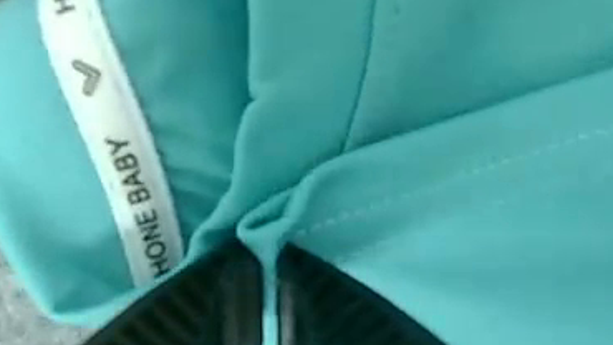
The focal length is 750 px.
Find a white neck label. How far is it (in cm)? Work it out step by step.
Pixel: (86, 63)
Edge pixels: (79, 131), (141, 111)
Apparent span = sqrt((141 - 79)^2 + (131 - 111)^2) = 65 px
Real span ≈ 1.1 cm
Depth = focal length * real span / apparent span = 750 * 1.1 / 65 = 12.7 cm
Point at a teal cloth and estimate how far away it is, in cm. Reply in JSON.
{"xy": [476, 29], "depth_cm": 12.5}
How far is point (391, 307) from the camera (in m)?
0.109
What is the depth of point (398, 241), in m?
0.134
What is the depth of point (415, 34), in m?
0.122
